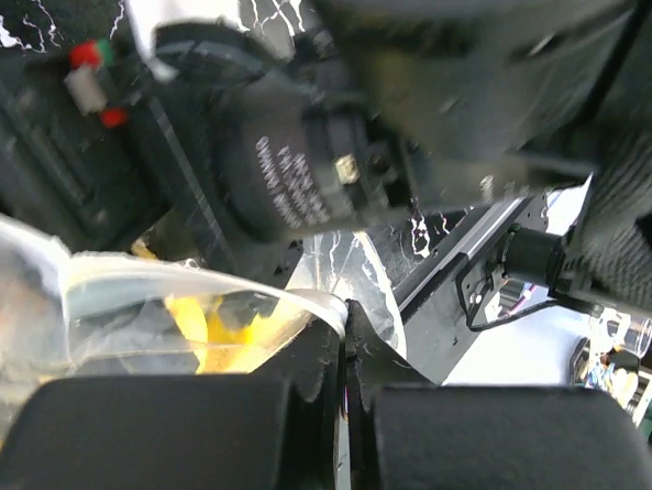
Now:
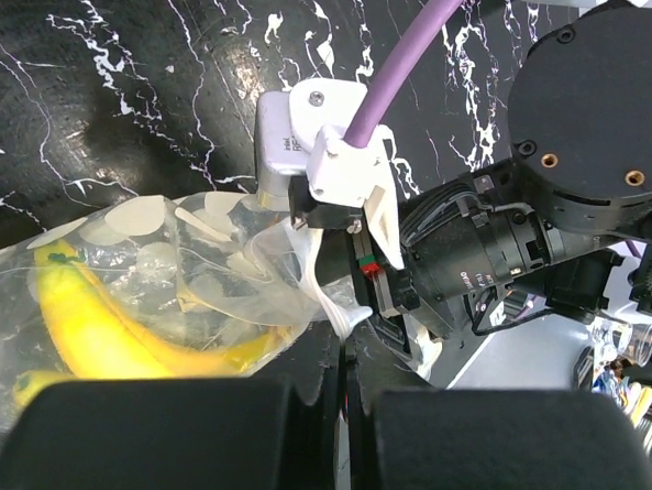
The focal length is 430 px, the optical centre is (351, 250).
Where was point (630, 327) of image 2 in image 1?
[627, 317]
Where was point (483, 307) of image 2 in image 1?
[478, 299]
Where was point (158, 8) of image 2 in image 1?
out of view
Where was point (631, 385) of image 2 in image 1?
[617, 372]
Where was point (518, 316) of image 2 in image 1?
[515, 308]
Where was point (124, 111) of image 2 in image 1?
[7, 44]
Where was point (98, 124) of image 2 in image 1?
out of view
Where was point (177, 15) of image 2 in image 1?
out of view
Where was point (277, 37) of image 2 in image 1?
out of view
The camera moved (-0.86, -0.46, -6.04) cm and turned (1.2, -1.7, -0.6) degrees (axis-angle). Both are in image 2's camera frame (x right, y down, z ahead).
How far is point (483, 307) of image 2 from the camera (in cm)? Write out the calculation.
In image 1: (478, 299)
Lens distortion: small
With the camera's turn undone = (478, 299) rotated by (-1.2, 1.7, 0.6) degrees = (492, 310)
Shift in x = 492 - 483 = 9 px, too small to triangulate
Depth ≈ 53.8 cm
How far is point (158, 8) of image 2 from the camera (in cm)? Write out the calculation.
In image 1: out of view, so can't triangulate
Depth ≈ 25.0 cm
